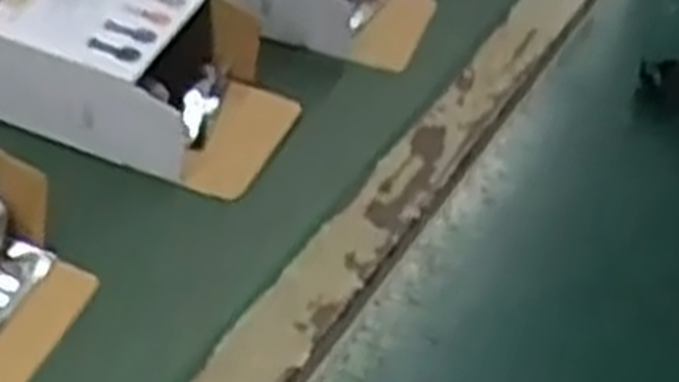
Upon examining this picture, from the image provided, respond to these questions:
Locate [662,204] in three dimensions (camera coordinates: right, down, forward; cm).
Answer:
(17.8, 0.8, 72.6)

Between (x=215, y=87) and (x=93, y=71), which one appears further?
(x=215, y=87)

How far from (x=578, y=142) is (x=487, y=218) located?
0.091 meters

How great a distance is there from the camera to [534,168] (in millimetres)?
730

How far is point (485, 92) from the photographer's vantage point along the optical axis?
79.0cm

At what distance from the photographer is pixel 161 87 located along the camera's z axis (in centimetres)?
70.3

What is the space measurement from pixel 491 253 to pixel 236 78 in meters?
0.187

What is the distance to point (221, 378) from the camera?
0.564m

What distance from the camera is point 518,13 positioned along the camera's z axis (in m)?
0.895

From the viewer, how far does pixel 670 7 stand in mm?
953

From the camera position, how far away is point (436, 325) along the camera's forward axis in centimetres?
62.0

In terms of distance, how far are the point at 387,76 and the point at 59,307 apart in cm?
32.1

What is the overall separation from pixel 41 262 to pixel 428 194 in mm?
217

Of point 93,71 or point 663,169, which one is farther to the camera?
point 663,169

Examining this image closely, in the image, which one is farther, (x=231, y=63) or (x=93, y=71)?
(x=231, y=63)

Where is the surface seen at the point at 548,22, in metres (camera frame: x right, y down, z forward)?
(0.144, -0.116, 0.906)

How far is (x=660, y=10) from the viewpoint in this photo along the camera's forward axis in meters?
0.942

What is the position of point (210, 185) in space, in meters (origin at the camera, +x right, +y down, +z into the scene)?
(-0.070, -0.003, 0.684)

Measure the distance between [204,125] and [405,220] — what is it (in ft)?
0.439

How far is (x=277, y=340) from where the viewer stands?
1.931 ft

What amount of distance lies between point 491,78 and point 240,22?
16.8 centimetres
